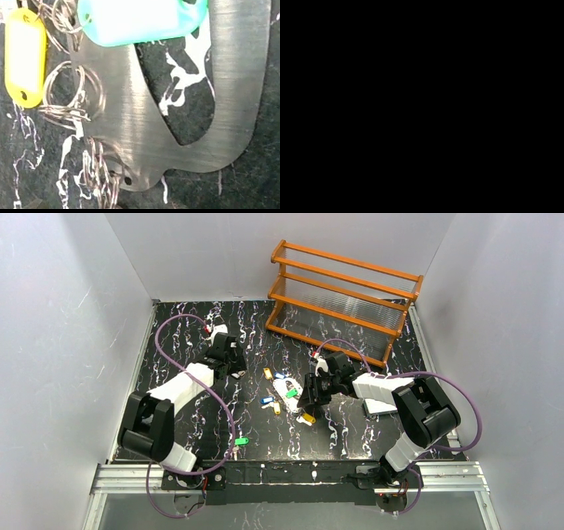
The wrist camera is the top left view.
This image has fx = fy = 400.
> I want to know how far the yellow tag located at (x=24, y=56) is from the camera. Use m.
Estimated at 0.189m.
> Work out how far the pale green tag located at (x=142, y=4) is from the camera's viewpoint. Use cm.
That's 13.1cm.
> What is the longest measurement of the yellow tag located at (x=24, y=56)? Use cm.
I'd put the yellow tag located at (x=24, y=56) at 4.9cm.
